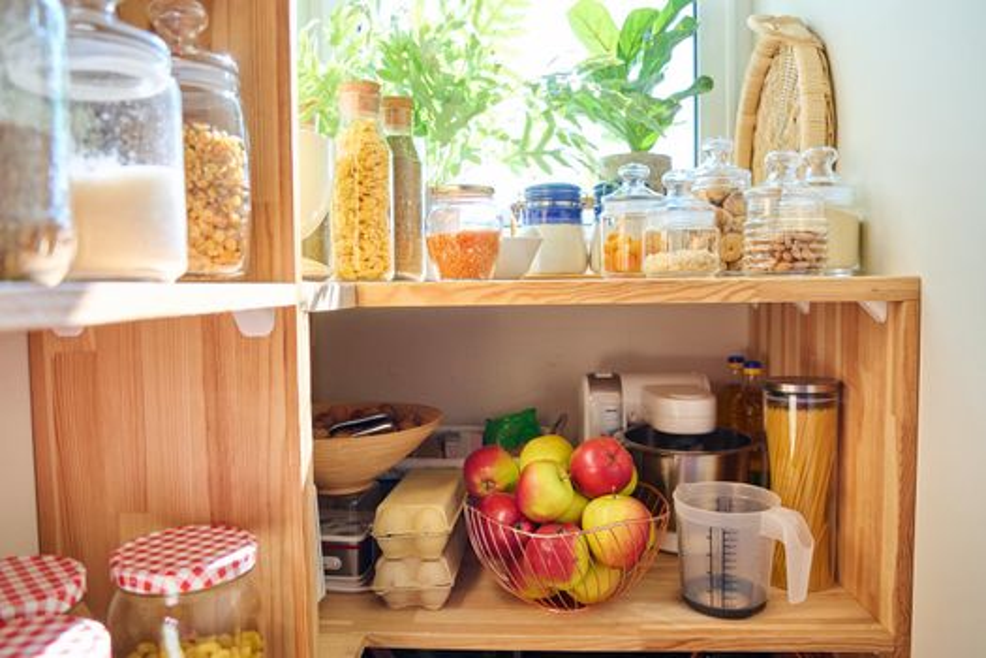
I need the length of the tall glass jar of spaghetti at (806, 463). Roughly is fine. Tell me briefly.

The longest measurement of the tall glass jar of spaghetti at (806, 463) is around 1 foot.

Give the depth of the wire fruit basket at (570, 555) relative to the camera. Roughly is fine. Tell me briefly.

Along the camera's viewing axis, the wire fruit basket at (570, 555) is 4 feet out.

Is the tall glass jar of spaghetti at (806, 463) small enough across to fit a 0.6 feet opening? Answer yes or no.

Yes

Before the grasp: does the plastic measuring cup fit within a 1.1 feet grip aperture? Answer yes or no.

Yes

